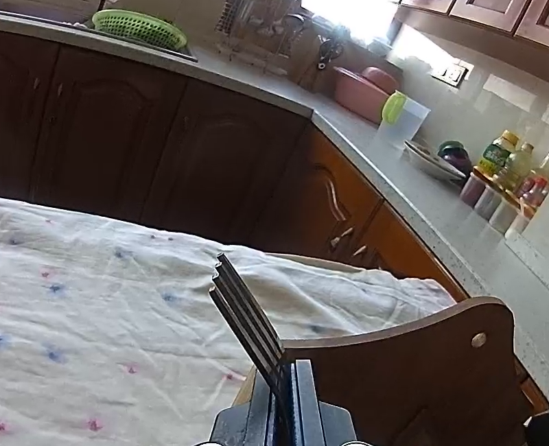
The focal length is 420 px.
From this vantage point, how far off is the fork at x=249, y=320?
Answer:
4.0 in.
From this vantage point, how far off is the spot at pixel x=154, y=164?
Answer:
44.9 in.
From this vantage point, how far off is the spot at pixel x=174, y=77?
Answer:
40.4 in.
